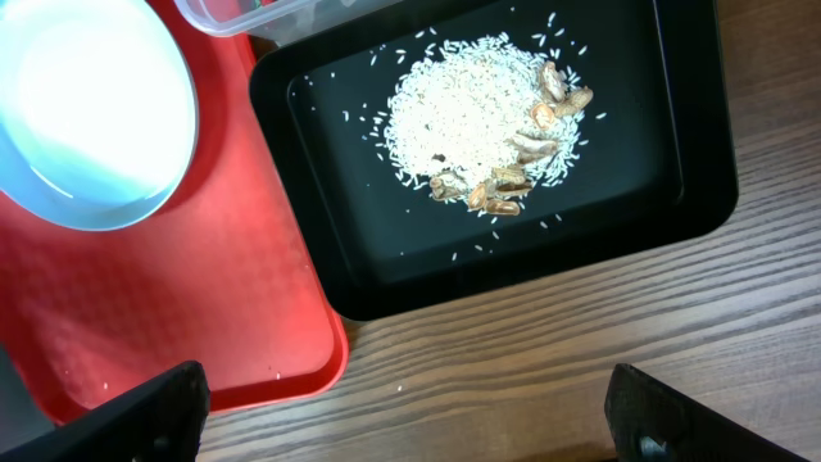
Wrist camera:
The black tray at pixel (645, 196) — left of the gripper or not? Yes or no? no
How far ahead, along the approach direction, is the black tray from the gripper fingers (centimetres)? Roughly is fine. Just the number. 20
